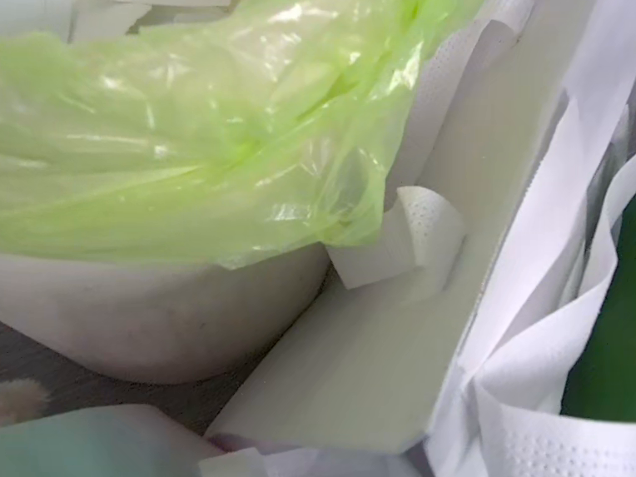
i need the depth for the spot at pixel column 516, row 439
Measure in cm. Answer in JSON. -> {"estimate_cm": 12.3}
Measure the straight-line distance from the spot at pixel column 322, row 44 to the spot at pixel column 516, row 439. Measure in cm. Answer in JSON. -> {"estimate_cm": 9.5}
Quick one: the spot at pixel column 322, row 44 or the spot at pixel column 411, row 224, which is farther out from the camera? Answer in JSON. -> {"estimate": "spot at pixel column 411, row 224"}
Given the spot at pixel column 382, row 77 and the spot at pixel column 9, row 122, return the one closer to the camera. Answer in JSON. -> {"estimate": "spot at pixel column 9, row 122"}
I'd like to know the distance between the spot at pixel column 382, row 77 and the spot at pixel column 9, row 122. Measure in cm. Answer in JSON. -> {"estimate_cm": 7.9}
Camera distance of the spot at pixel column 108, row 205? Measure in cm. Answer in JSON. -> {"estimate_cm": 14.1}
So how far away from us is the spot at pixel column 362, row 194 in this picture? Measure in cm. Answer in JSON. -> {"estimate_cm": 15.9}
